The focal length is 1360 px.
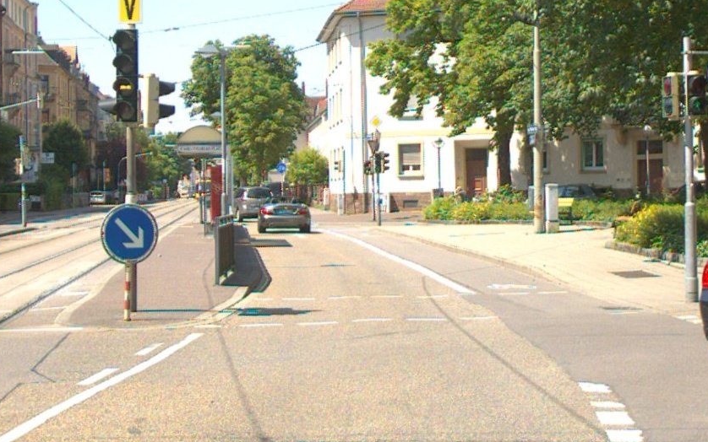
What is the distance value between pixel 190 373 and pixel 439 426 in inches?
131

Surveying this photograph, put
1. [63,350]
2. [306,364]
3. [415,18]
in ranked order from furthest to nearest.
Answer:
[415,18]
[63,350]
[306,364]

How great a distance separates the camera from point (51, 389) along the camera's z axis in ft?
34.8

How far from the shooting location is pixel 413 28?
63.3 meters

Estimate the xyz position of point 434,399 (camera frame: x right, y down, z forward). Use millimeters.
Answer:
(594, 1250, 10073)

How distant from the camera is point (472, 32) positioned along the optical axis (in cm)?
6132

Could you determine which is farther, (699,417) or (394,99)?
(394,99)

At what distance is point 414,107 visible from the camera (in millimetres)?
71479

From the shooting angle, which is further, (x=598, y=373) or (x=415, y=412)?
(x=598, y=373)

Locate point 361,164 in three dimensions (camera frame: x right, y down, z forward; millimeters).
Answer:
(390, -2860, 72173)

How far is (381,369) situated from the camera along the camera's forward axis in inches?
460

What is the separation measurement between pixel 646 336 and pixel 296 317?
461cm

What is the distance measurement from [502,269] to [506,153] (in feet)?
129

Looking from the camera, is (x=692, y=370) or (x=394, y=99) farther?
(x=394, y=99)

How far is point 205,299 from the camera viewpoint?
1888 cm

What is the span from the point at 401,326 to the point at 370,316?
3.81 feet

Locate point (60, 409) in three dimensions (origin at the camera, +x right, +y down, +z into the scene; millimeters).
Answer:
(-2037, 1250, 9566)

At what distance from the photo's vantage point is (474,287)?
73.8 feet

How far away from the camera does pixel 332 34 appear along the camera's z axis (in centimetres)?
7904

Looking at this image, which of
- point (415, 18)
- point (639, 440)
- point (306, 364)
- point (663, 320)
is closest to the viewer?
point (639, 440)

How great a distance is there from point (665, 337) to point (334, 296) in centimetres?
727

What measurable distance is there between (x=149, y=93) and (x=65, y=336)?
341 centimetres

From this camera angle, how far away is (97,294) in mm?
19503
